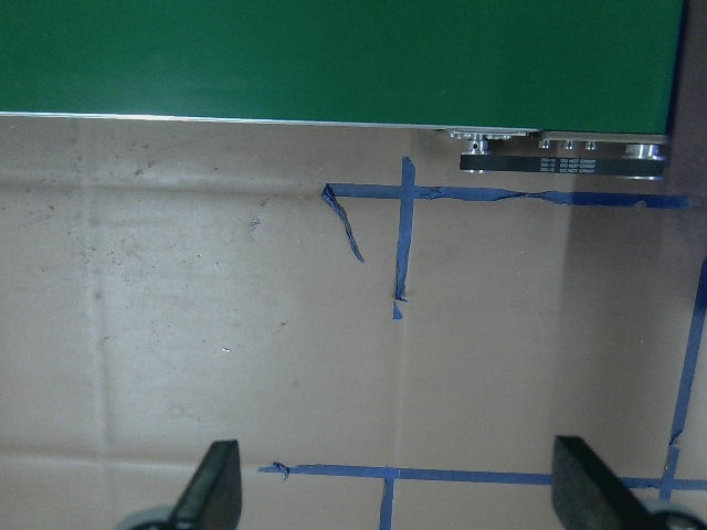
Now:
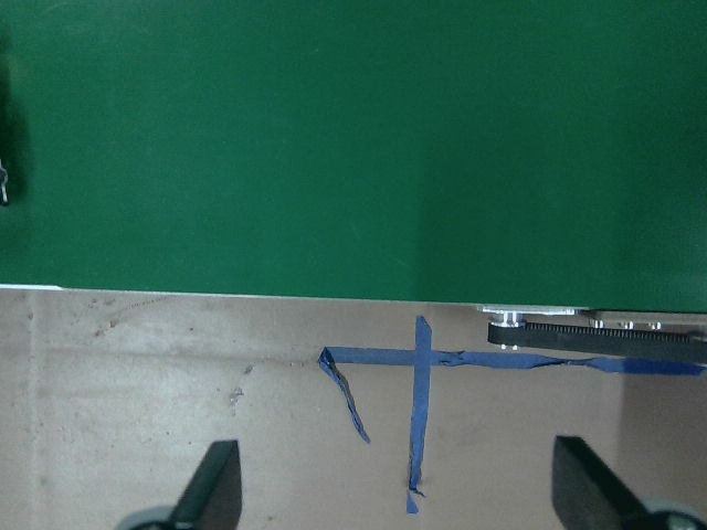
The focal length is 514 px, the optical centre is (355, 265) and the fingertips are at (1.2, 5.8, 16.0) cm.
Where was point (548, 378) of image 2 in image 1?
[509, 208]
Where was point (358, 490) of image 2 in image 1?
[354, 301]
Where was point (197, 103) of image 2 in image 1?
out of view
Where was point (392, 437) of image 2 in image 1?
[382, 258]
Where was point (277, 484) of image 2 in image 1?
[289, 296]
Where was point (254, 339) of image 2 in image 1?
[268, 177]
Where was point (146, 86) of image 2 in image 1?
out of view
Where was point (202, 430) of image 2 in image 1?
[227, 252]
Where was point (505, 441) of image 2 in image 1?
[473, 260]
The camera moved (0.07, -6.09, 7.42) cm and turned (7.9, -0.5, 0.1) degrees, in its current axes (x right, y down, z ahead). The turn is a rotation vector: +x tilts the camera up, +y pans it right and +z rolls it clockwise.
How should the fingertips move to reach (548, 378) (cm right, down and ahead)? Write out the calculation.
Match in image 1: (509, 208)
Lens distortion: small
Corrected for the turn = (509, 208) rotated by (-7.9, 0.5, -0.1) degrees = (513, 279)
Parallax in y = 279 - 378 = -99 px
Pixels from centre = 279 - 265 = 14 px
Depth = (focal length * move down - pixels from centre * move ahead) / parallax = (514 * (-6.09) - 14 * 7.42) / (-99) = (-3130.26 - 103.88) / (-99) = -3234.14 / (-99) = 32.7 cm
Right of the camera = (x - centre x) * depth / focal length = (548 - 355) * 32.7 / 514 = 12.3 cm
Down from the camera = (y - centre y) * depth / focal length = (378 - 265) * 32.7 / 514 = 7.2 cm
From the fingertips = (right, down, depth) - fingertips = (12.3, 7.2, 32.7) - (1.2, 5.8, 16.0) = (11.1, 1.4, 16.7) cm
Would closing now pinch that exact spot? no
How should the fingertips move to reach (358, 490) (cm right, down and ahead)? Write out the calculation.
Match in image 1: (354, 301)
Lens distortion: small
Corrected for the turn = (354, 301) rotated by (-7.9, 0.5, -0.1) degrees = (359, 373)
Parallax in y = 373 - 490 = -117 px
Pixels from centre = 373 - 265 = 108 px
Depth = (focal length * move down - pixels from centre * move ahead) / parallax = (514 * (-6.09) - 108 * 7.42) / (-117) = (-3130.26 - 801.36) / (-117) = -3931.62 / (-117) = 33.6 cm
Right of the camera = (x - centre x) * depth / focal length = (358 - 355) * 33.6 / 514 = 0.2 cm
Down from the camera = (y - centre y) * depth / focal length = (490 - 265) * 33.6 / 514 = 14.7 cm
From the fingertips = (right, down, depth) - fingertips = (0.2, 14.7, 33.6) - (1.2, 5.8, 16.0) = (-1.0, 8.9, 17.6) cm
Would closing now pinch that exact spot? no
